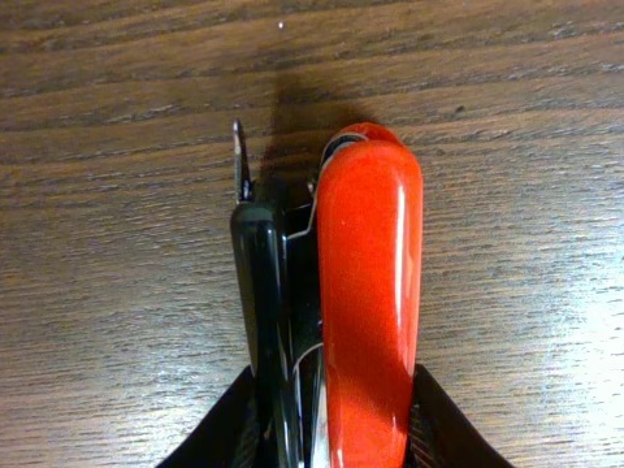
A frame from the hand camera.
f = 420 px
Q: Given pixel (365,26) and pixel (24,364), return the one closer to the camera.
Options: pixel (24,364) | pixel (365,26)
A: pixel (365,26)
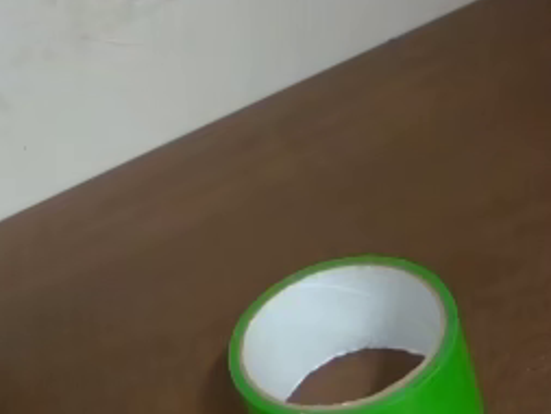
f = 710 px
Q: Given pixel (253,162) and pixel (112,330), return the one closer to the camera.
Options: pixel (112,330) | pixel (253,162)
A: pixel (112,330)
